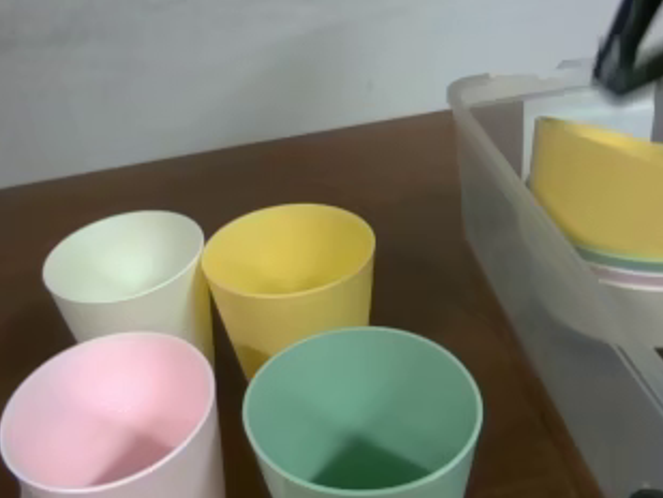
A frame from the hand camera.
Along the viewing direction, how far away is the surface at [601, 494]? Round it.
~28 cm
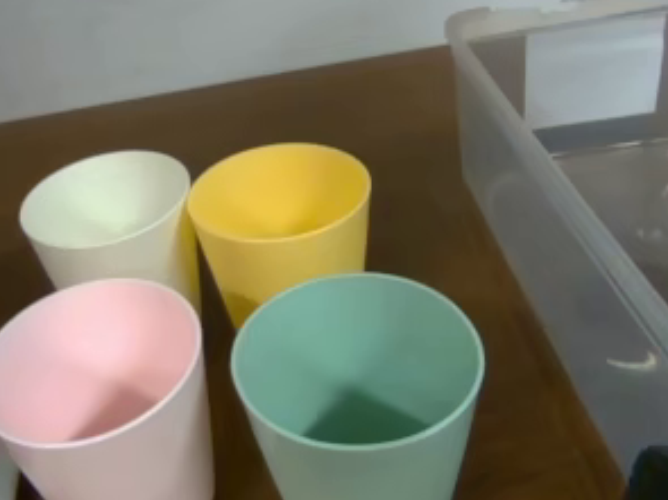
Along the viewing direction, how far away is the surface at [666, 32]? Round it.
~43 cm
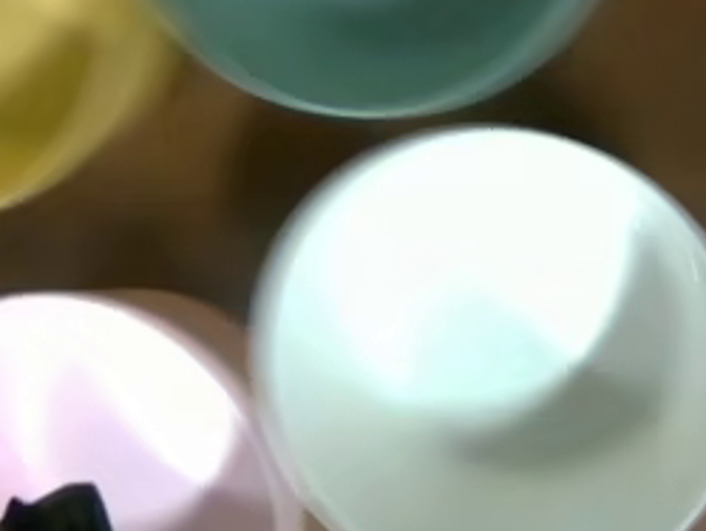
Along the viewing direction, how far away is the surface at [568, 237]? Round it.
~26 cm
